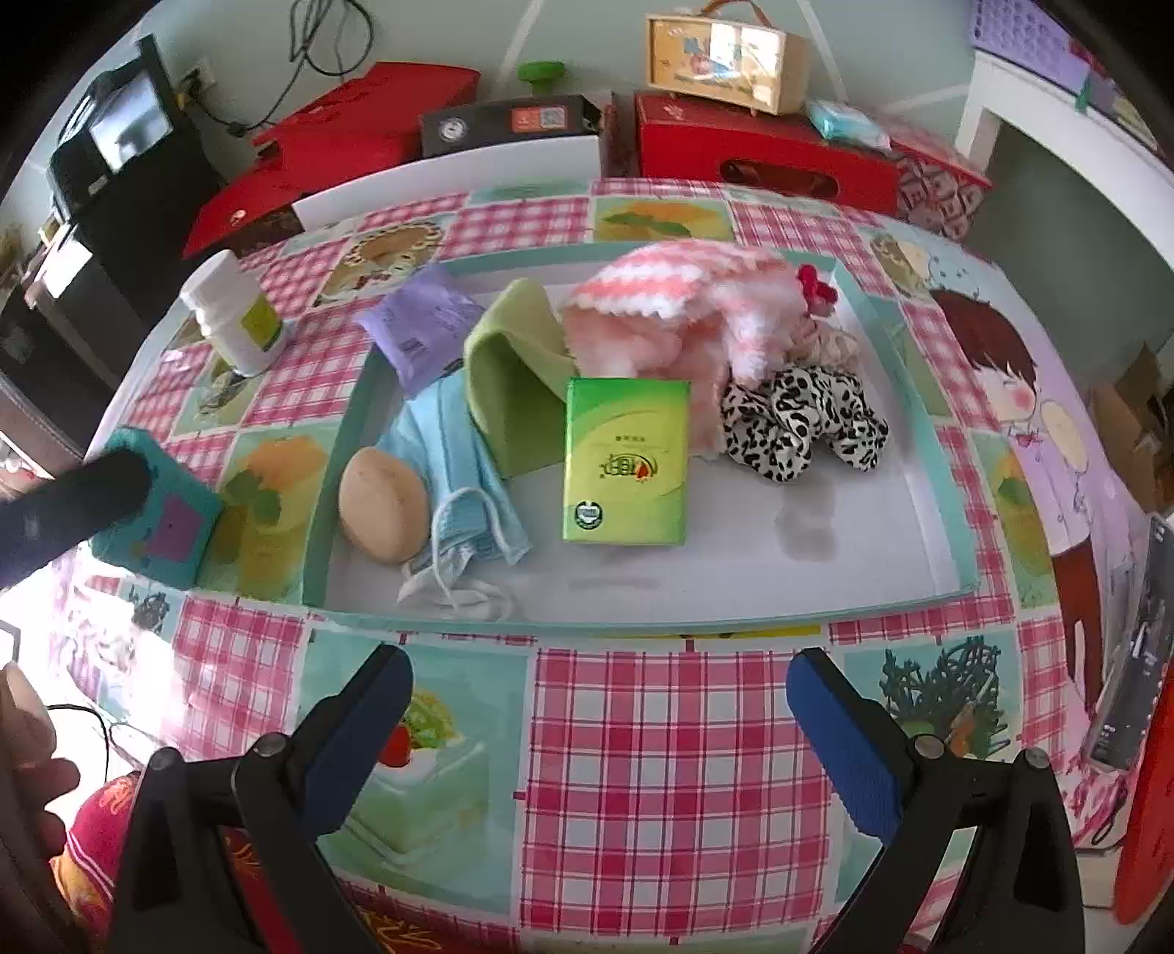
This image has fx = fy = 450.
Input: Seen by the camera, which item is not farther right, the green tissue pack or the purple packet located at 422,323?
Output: The purple packet.
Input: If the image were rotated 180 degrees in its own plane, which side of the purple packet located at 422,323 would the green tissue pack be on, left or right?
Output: Left.
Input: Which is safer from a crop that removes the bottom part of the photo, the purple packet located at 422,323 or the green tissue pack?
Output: The purple packet.
